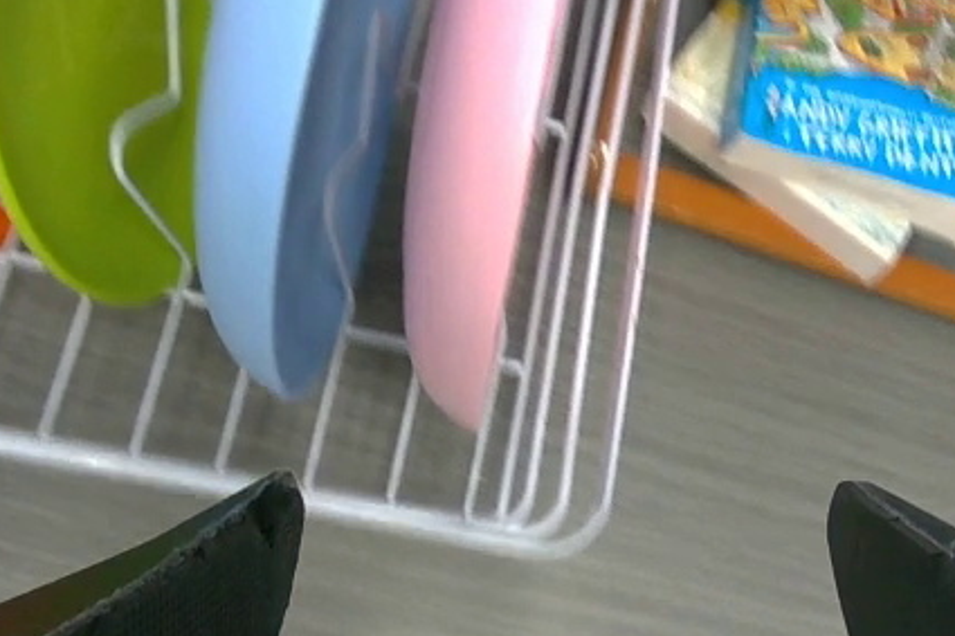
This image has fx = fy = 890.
1. Which way should the camera pan to push the book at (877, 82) further from the centre of the view, right or left?
left
2. If I rotate the picture 270 degrees clockwise, is the gripper below or above the book?
below
